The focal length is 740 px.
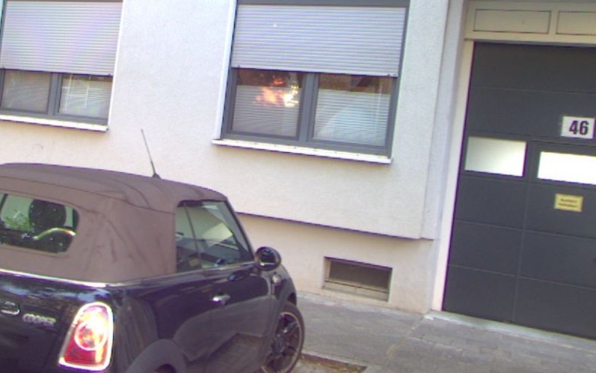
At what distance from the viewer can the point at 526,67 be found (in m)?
8.81

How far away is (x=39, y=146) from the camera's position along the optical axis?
9.87 metres

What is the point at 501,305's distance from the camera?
347 inches

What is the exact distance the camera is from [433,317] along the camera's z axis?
841 cm

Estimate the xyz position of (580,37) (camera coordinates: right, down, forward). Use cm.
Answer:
(298, -155, 855)

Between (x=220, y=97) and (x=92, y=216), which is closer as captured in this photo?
(x=92, y=216)

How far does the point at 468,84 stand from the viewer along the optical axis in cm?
888

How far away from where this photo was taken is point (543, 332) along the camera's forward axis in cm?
856

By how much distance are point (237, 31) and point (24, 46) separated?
3.30 metres

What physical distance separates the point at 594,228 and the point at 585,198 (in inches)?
13.1

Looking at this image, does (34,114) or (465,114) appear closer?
(465,114)

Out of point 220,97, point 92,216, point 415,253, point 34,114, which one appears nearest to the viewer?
point 92,216

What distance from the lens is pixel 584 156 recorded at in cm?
868

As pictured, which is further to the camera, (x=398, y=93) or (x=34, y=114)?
(x=34, y=114)

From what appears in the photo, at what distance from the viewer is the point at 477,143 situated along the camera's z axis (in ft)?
29.4

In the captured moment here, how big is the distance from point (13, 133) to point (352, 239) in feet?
16.3

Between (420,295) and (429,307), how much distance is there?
0.17 metres

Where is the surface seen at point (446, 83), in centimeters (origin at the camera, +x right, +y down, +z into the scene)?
(157, -108, 843)

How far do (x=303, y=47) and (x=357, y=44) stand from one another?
2.03 ft

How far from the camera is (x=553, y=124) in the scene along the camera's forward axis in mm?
8729

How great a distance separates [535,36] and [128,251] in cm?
663

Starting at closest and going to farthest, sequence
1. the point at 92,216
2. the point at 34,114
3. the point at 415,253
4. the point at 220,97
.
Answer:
the point at 92,216 < the point at 415,253 < the point at 220,97 < the point at 34,114

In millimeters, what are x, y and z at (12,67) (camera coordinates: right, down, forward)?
(-4135, -1671, 10182)
